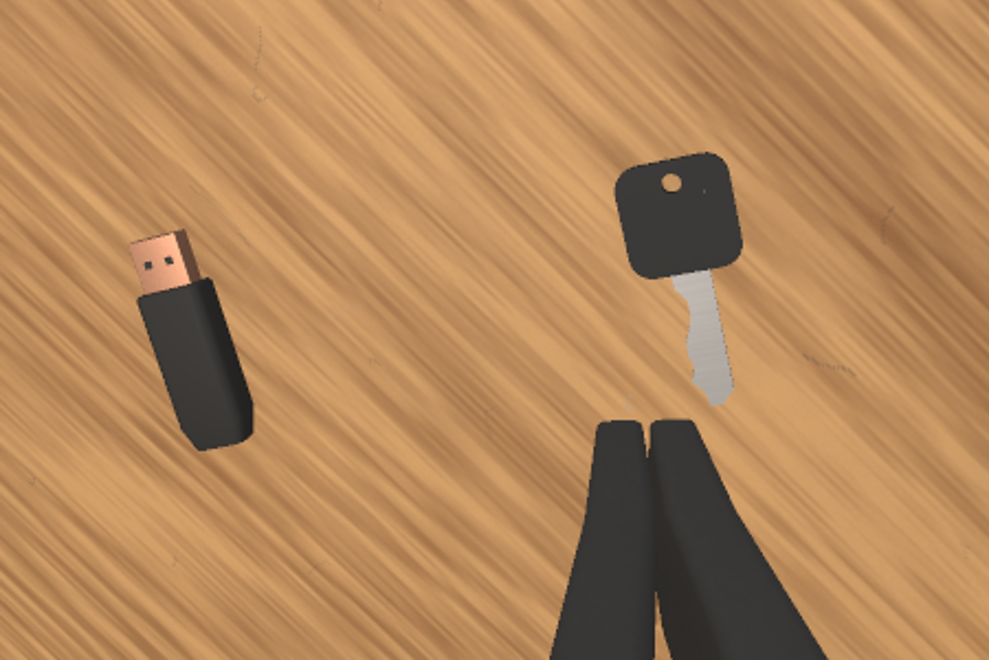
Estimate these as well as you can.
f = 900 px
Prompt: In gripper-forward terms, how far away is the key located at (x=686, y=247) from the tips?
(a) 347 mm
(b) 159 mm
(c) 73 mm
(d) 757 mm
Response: c

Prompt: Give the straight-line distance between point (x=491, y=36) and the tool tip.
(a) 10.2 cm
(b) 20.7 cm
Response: a

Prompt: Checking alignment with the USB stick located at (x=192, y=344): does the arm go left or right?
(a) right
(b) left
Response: b

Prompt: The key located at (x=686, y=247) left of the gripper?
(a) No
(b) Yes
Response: a

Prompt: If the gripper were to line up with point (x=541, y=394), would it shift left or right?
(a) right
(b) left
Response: b

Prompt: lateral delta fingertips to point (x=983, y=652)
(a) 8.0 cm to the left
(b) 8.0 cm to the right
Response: b

